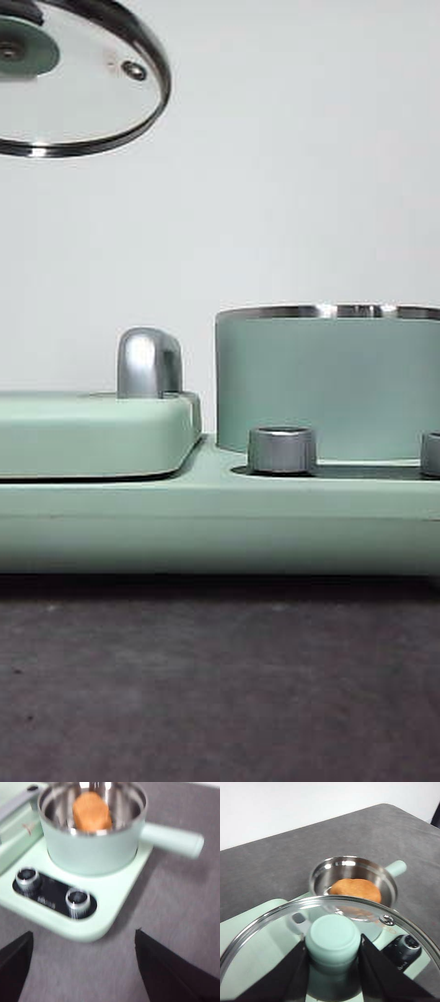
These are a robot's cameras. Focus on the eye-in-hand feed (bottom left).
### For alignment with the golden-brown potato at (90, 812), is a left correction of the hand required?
No.

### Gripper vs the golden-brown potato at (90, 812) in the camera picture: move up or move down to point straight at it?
It's up.

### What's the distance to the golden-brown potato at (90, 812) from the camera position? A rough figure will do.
It's roughly 304mm from the lens.

